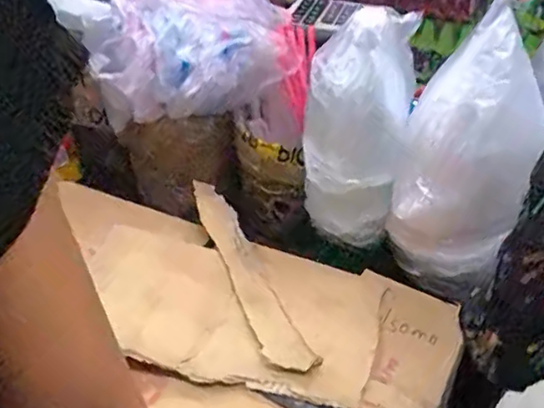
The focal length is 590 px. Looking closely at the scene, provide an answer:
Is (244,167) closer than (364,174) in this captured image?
No

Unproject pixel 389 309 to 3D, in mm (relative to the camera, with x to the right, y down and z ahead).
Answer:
(120, 109, 600)

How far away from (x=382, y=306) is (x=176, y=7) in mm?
399

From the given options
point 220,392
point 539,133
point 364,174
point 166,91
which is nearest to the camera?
point 539,133

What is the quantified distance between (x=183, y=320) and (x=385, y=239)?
0.789 ft

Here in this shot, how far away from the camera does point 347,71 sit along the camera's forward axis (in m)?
0.53

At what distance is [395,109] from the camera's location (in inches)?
22.08

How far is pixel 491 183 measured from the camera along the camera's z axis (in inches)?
20.34

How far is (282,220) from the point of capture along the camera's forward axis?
2.460ft

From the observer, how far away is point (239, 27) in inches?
26.33

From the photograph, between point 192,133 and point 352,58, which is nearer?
point 352,58

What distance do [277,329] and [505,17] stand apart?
35.2 cm

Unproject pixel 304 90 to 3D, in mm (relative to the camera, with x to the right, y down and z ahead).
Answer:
(39, -136, 707)

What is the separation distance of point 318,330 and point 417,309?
0.365ft

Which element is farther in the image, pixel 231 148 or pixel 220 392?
pixel 231 148

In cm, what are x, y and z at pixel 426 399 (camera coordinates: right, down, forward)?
(14.0, 17.6, 52.6)

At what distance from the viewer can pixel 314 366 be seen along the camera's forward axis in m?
0.54

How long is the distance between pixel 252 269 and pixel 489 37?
328 millimetres

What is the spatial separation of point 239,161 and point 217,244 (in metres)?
0.13

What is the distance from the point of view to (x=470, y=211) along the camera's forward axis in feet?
1.78

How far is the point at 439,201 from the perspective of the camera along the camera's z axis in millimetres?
564

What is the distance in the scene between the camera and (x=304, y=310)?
589 mm

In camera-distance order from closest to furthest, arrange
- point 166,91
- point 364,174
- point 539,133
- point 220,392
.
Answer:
point 539,133 → point 220,392 → point 364,174 → point 166,91
